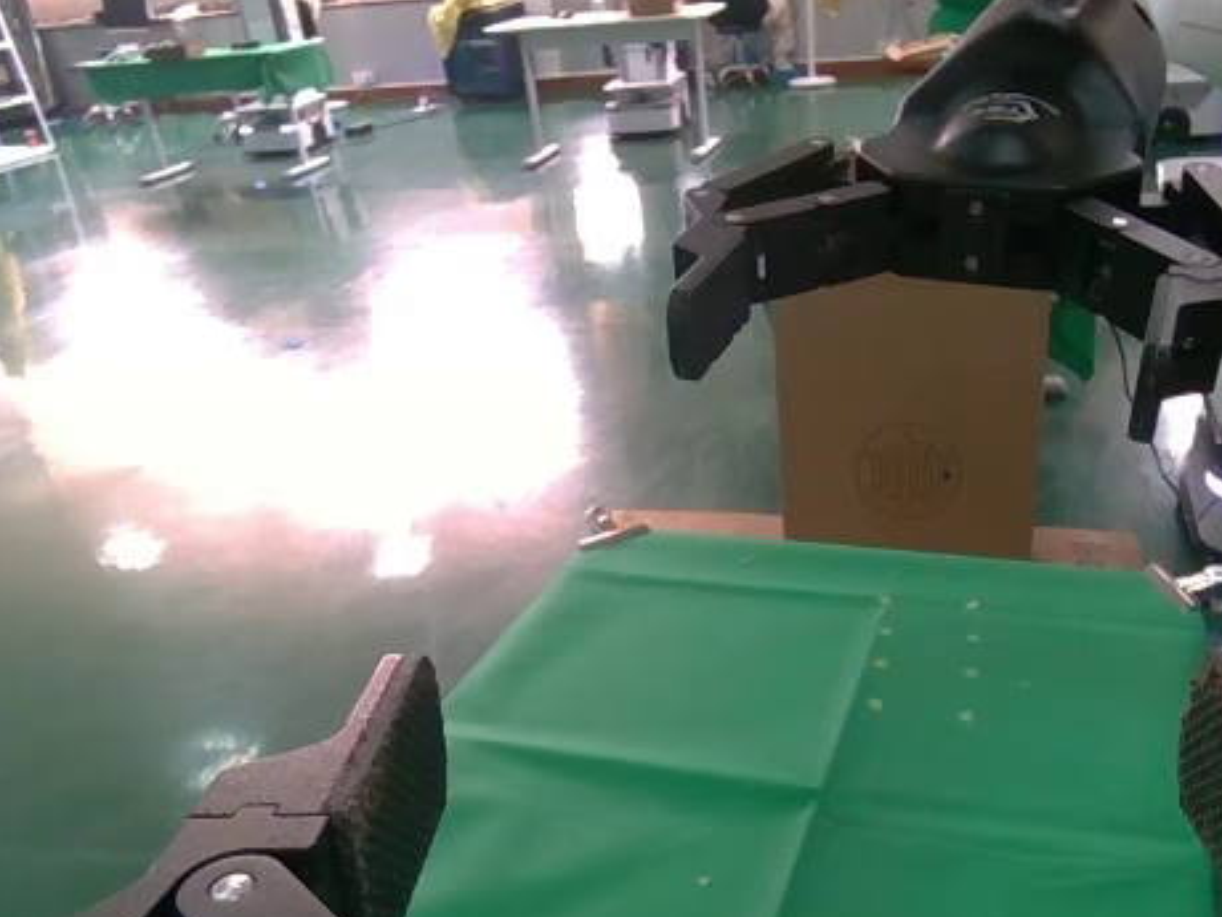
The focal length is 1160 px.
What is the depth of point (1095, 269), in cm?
27.2
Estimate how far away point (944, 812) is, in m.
0.793
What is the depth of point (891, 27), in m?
4.998
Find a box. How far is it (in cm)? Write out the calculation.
Pixel: (909, 362)
Edge pixels: (780, 404), (1040, 423)
Size in pixels = √((1040 − 780)² + (423 − 404)²) = 261 px
True size ≈ 35.4 cm
Distance = focal length × true size / size in pixels = 1160 × 35.4 / 261 = 157.3 cm
